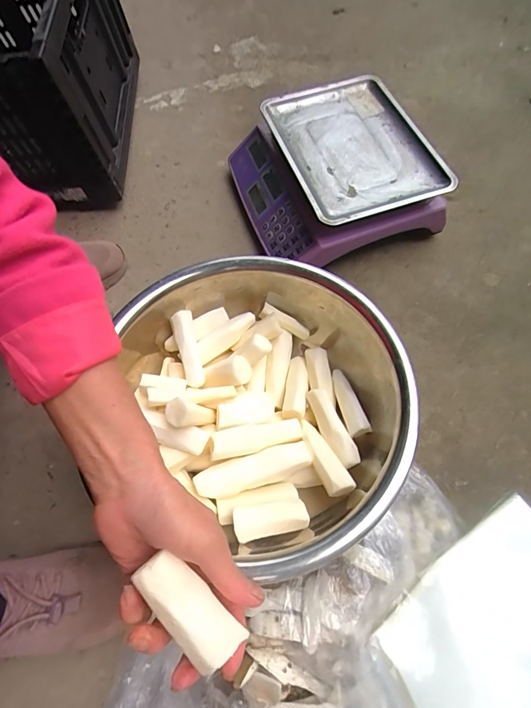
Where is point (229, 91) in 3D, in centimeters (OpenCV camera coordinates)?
(-6.9, -50.5, 71.6)

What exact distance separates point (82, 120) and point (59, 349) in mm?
413

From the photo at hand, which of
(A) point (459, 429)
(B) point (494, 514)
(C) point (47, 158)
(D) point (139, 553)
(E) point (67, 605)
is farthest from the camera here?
(C) point (47, 158)

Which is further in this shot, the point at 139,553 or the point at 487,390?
the point at 487,390

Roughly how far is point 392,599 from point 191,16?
1.08 m

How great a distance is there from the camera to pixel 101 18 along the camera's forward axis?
1.986 feet

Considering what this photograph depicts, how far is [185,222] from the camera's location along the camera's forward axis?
621 mm

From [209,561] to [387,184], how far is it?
0.51 m

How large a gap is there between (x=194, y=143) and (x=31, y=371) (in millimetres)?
584

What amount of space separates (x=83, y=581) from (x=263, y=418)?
0.25 m

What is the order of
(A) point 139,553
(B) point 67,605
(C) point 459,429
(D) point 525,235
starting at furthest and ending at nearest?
(D) point 525,235, (C) point 459,429, (B) point 67,605, (A) point 139,553

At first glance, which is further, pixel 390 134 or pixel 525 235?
pixel 525 235

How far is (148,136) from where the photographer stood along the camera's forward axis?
0.69 metres

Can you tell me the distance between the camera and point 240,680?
0.34 m

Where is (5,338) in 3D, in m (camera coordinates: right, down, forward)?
(-0.180, -0.010, 0.257)

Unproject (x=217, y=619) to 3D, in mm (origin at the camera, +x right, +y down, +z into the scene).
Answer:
(-30, 166, 232)

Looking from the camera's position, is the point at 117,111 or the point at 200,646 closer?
the point at 200,646

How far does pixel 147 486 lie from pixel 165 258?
0.44 m

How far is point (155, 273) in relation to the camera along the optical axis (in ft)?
1.92

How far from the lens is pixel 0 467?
1.576 feet

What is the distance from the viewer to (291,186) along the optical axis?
516 mm

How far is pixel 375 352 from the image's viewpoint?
43.0 cm

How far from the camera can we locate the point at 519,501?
0.46 meters
